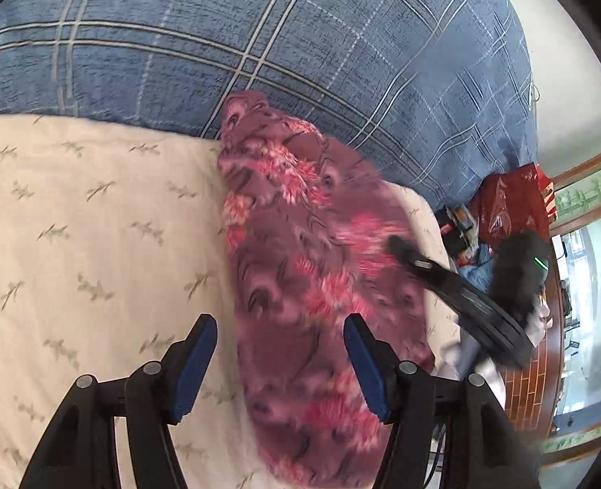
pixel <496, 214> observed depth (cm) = 46.1
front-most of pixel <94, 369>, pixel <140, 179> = pixel <94, 369>
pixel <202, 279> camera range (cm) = 16.5
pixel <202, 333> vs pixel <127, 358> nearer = pixel <202, 333>
